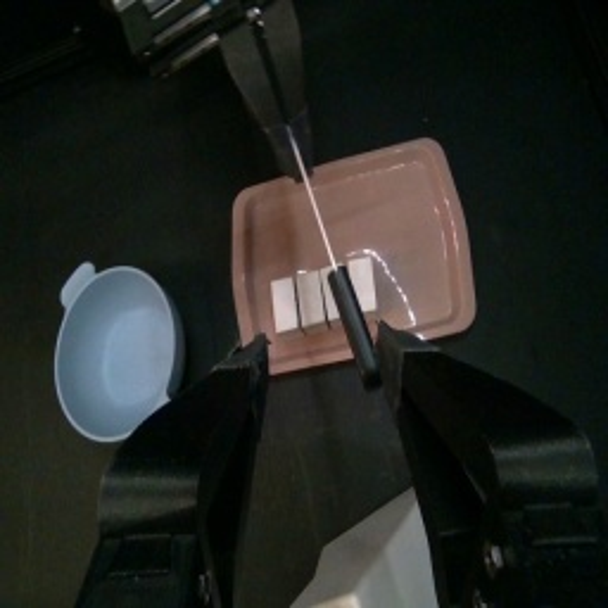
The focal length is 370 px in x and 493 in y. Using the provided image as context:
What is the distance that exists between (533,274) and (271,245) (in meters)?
0.26

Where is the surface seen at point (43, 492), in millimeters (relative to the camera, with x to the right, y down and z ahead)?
(-269, 147, 379)

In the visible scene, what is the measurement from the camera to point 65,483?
0.38 m

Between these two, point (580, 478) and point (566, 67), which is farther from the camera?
point (566, 67)

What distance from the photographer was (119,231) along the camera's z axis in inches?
17.02

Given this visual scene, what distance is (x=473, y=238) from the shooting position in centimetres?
36.9

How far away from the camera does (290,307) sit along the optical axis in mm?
345

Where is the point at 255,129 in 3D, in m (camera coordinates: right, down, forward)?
(-0.059, -0.150, 0.432)

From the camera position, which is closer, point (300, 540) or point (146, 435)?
point (146, 435)

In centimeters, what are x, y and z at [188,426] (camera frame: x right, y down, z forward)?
(-2.7, 2.1, 8.4)

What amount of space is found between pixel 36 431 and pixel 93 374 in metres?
0.09

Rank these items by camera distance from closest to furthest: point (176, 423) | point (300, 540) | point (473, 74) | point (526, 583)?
point (526, 583)
point (176, 423)
point (300, 540)
point (473, 74)

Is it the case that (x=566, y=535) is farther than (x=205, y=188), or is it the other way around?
(x=205, y=188)

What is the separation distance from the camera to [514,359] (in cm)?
34.0

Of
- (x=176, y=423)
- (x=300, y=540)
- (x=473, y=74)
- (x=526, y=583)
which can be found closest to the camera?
(x=526, y=583)

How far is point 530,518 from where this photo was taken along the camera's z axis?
7.0cm

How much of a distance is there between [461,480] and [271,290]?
0.26 meters

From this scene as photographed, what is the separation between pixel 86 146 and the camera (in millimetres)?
466

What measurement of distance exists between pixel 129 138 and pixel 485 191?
415mm

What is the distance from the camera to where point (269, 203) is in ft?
1.33

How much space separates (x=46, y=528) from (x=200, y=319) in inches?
8.60

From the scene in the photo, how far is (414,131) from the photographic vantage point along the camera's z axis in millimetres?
402

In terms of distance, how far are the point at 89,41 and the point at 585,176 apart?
1.968 ft
